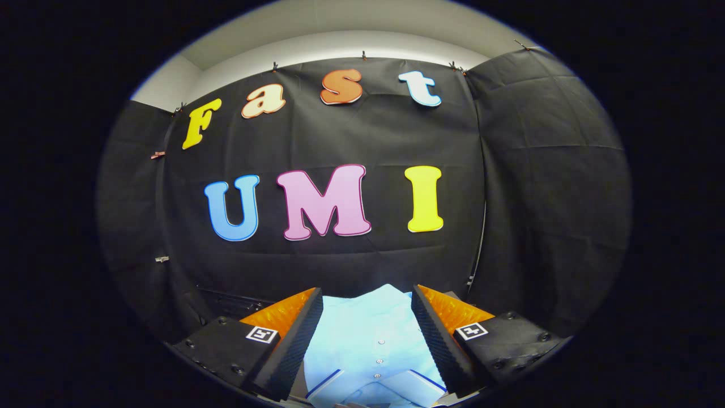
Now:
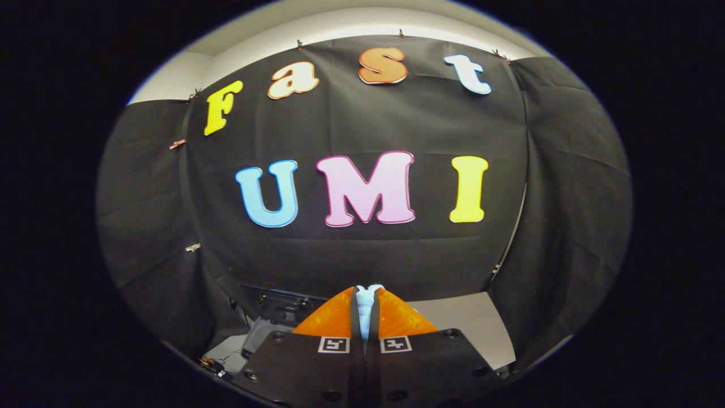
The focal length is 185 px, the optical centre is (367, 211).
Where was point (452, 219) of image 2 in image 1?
[410, 228]
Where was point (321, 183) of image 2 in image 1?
[280, 197]
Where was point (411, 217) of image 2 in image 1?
[367, 229]
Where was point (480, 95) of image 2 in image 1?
[431, 107]
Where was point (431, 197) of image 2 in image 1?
[386, 208]
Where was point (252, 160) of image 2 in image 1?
[220, 175]
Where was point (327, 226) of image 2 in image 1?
[285, 240]
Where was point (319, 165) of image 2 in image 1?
[279, 180]
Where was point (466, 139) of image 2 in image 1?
[418, 149]
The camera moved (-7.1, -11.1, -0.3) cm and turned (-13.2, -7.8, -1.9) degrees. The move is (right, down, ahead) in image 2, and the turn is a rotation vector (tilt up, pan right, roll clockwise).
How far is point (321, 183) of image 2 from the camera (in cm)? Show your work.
Same point in image 1: (280, 197)
Lens distortion: too large to triangulate
Estimated depth ~ 67.5 cm
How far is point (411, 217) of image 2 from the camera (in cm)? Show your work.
Same point in image 1: (367, 229)
Lens distortion: small
With the camera's turn undone = (367, 229) rotated by (13.2, 7.8, 1.9) degrees = (393, 187)
Parallax in y = 187 - 217 = -30 px
Pixels from centre = 187 - 211 = -24 px
Depth = (focal length * move down - pixels from centre * move ahead) / parallax = (185 * (-11.1) - (-24) * (-0.3)) / (-30) = (-2053.5 - 7.2) / (-30) = -2060.7 / (-30) = 68.7 cm
